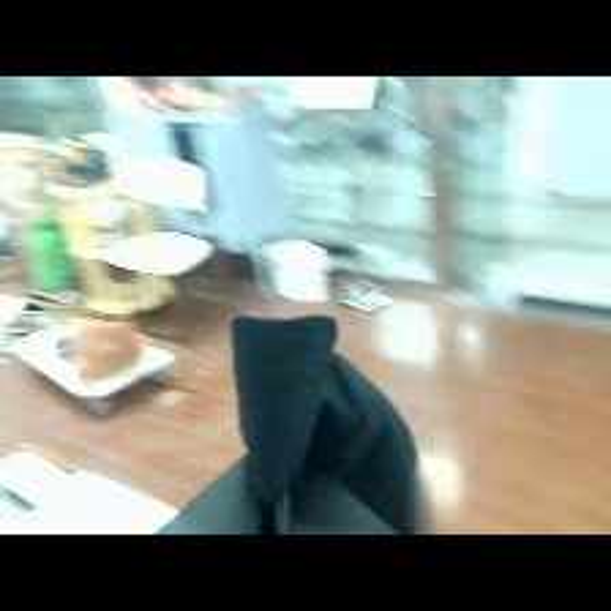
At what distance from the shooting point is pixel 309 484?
0.158m

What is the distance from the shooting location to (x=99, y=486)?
1072 mm

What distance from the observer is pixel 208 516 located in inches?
5.47

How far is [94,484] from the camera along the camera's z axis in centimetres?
107.9
